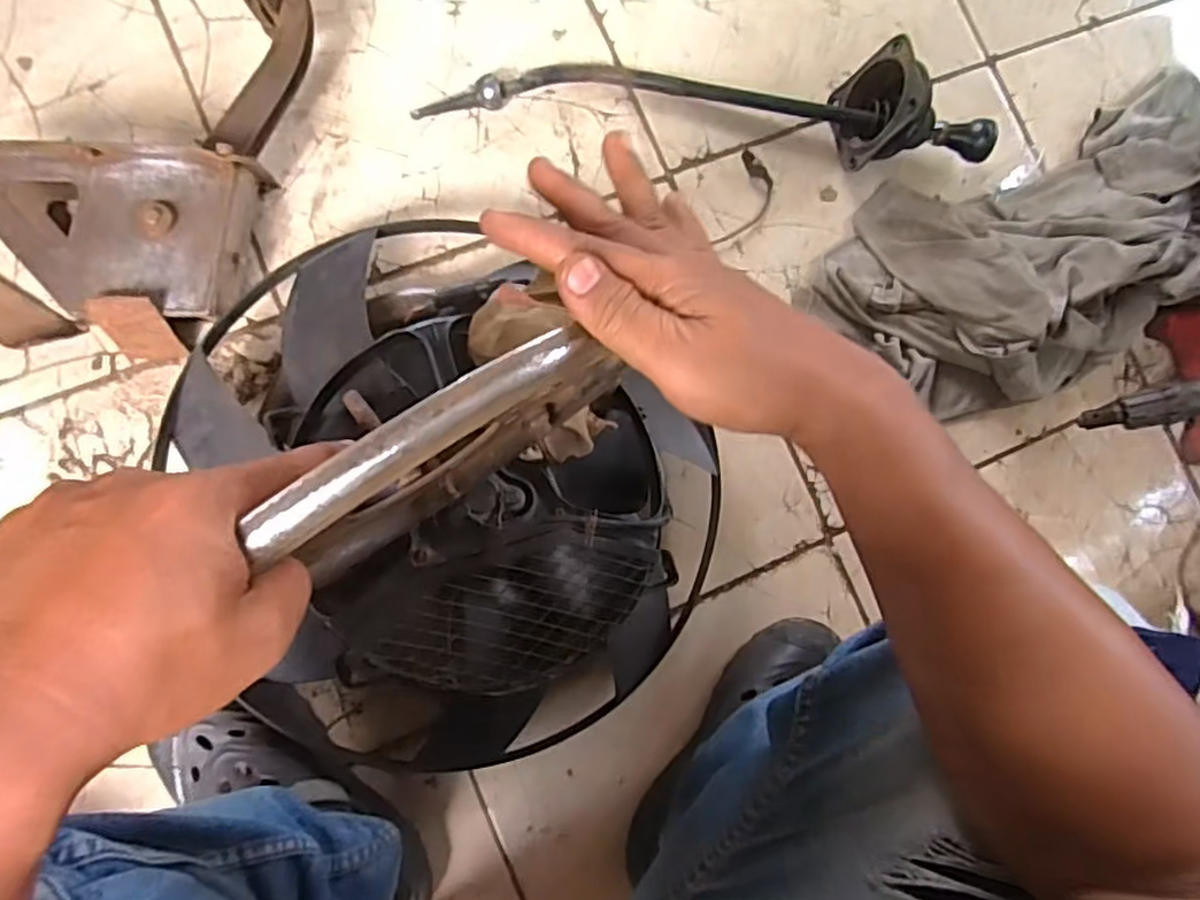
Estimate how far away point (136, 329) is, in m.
0.634
